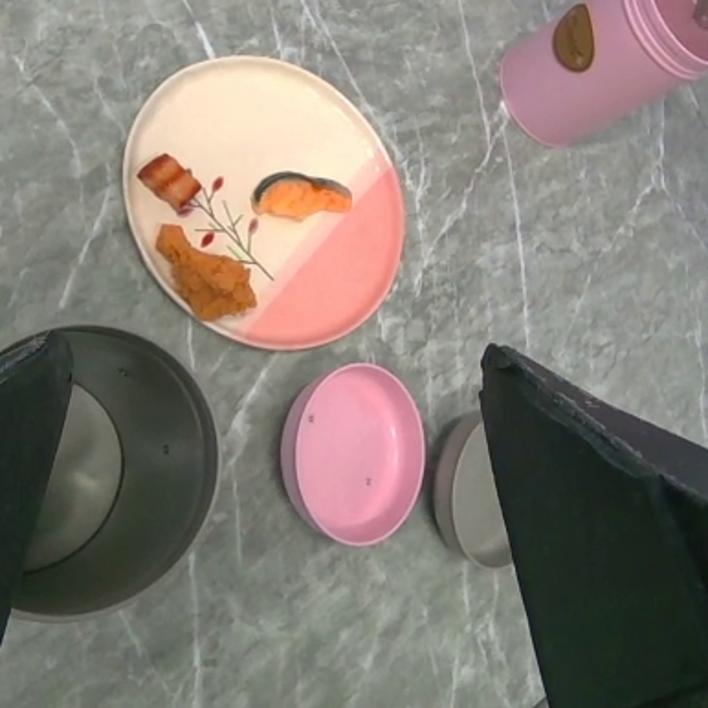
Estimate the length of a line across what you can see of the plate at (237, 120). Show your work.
True size ≈ 20.9 cm
Opposite edges: (154, 93), (373, 312)
Apparent size = √((373 - 154)² + (312 - 93)²) = 310 px
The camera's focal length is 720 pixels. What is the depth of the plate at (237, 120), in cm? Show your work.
Distance from the camera = focal length × true size / apparent size = 720 × 20.9 / 310 = 48.5 cm
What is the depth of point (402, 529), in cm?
48.8
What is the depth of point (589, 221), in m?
0.663
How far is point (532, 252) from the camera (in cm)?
61.6
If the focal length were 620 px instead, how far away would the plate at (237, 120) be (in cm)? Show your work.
Distance from the camera = focal length × true size / apparent size = 620 × 20.9 / 310 = 41.8 cm
